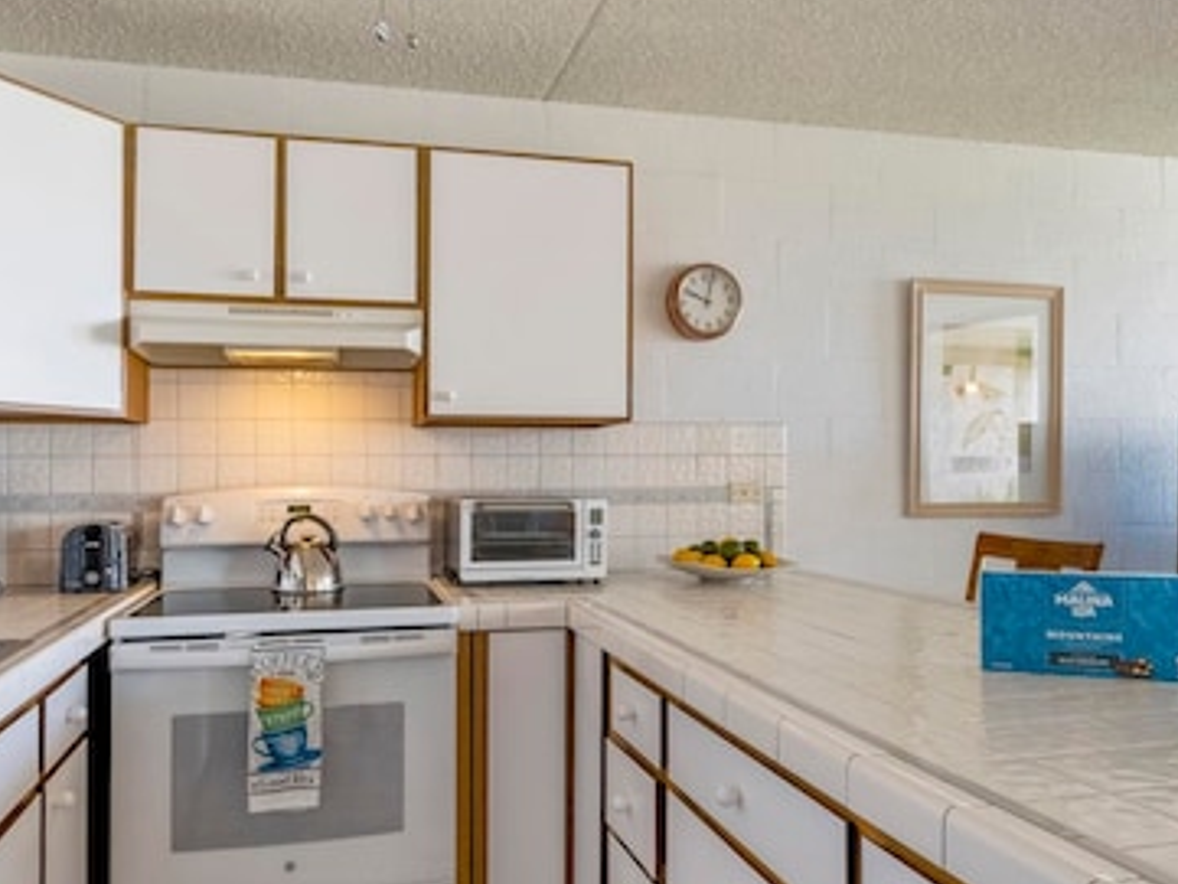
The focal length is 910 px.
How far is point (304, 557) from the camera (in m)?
2.385
